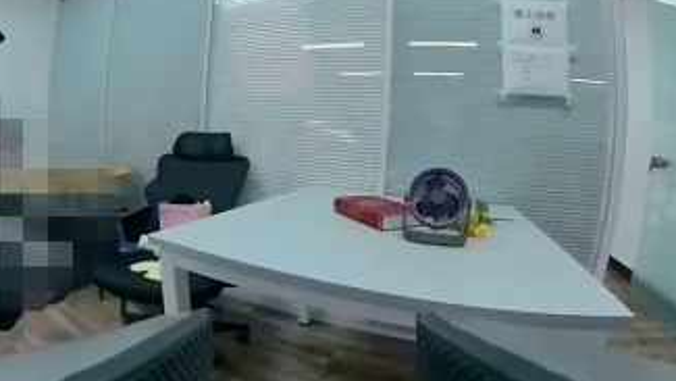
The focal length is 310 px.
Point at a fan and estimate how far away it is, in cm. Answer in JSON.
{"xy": [437, 192], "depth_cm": 77.0}
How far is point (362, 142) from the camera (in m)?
1.560
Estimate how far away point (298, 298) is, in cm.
59.2
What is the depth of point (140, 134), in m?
2.186
